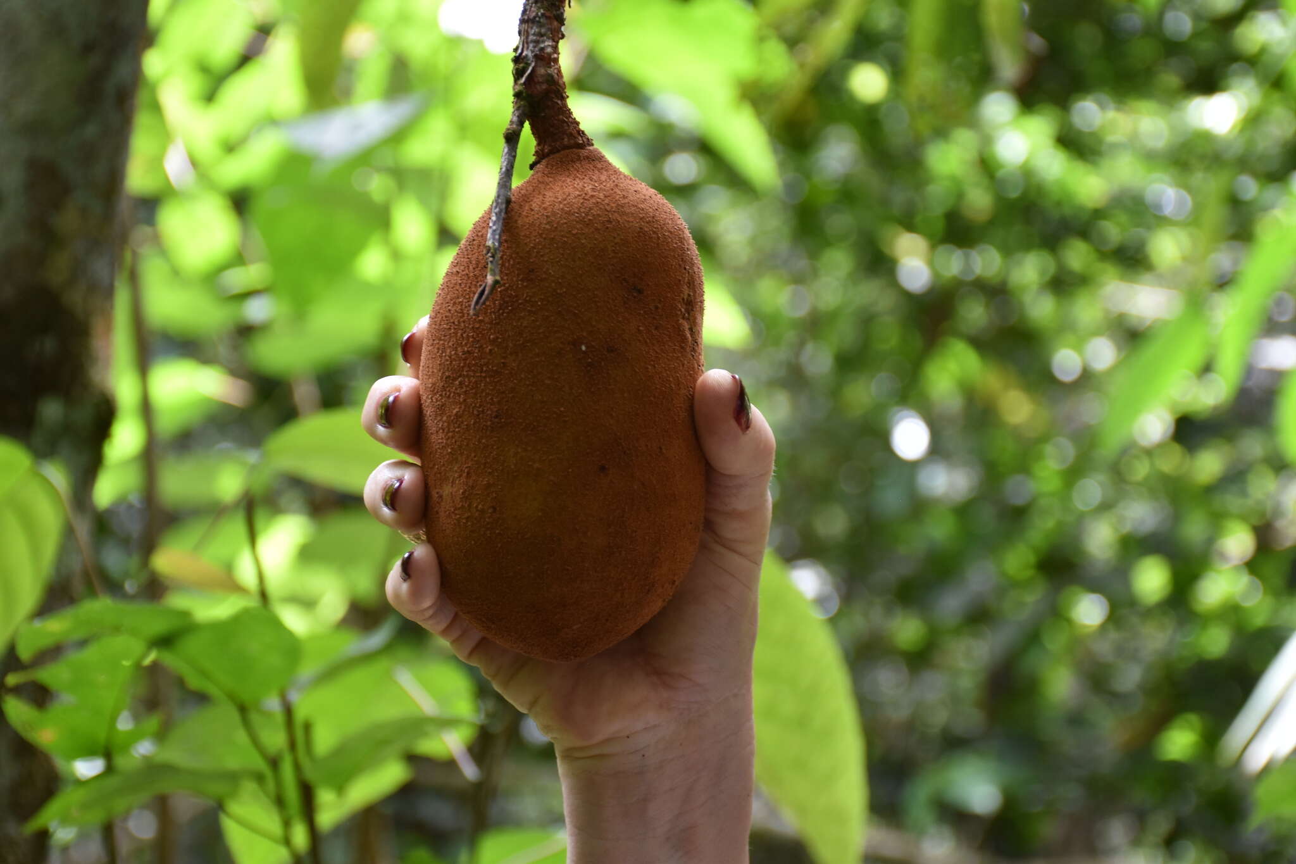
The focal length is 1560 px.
> how wide would u say the large brown fuzzy fruit @ (568, 412) is
Report lengths in cm.
8.3
> Compute the depth of the large brown fuzzy fruit @ (568, 412) in camera coordinates. Report lengths in cm.
47.2
> What's the span of the large brown fuzzy fruit @ (568, 412) along its longest direction in cm?
15.8
